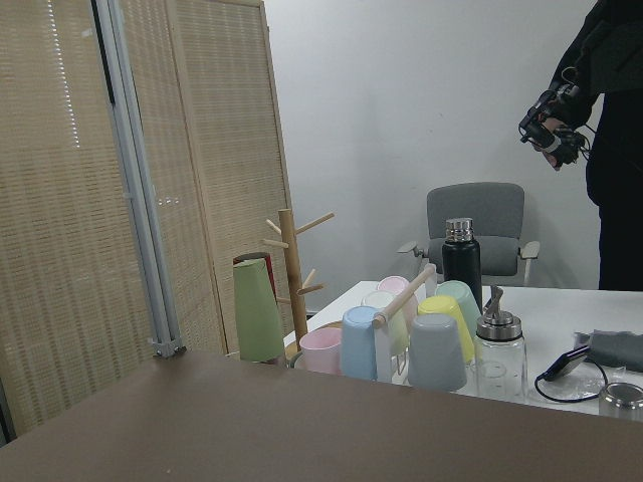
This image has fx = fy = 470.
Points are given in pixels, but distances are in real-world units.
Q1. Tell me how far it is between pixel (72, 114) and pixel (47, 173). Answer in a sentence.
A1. A string stretched from pixel (72, 114) to pixel (47, 173) would measure 15.4 cm.

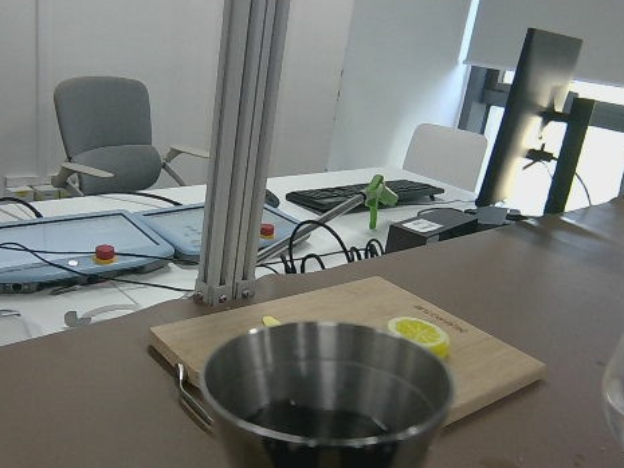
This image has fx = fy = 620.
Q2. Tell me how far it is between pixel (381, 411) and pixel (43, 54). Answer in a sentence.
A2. A string stretched from pixel (381, 411) to pixel (43, 54) would measure 259.0 cm.

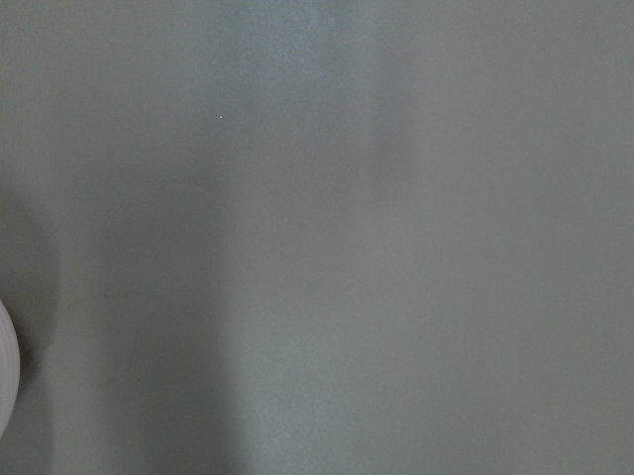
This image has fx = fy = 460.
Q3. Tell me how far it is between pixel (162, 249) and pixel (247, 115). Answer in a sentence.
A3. A string stretched from pixel (162, 249) to pixel (247, 115) would measure 12.3 cm.

